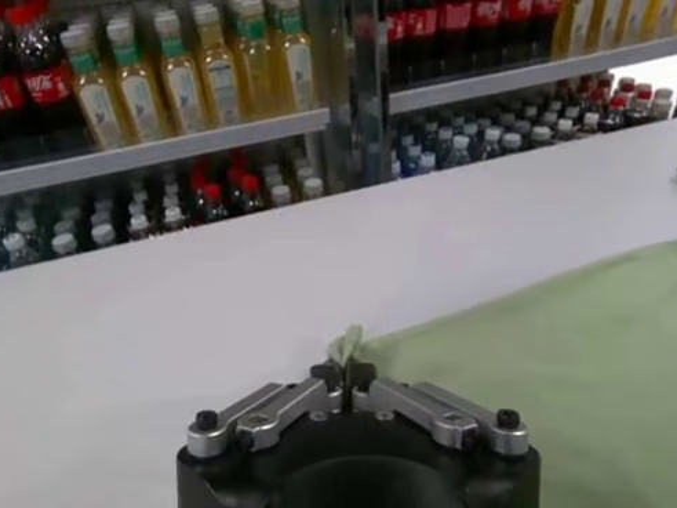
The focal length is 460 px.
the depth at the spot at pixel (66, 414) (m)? 0.214 meters.
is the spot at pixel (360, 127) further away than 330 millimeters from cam Yes.
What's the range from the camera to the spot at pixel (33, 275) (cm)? 31.8 centimeters.
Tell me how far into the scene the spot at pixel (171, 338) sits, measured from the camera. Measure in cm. 25.4 centimeters.
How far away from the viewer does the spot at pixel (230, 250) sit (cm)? 31.0 centimeters.
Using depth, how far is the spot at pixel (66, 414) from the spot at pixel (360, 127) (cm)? 69.1 centimeters.
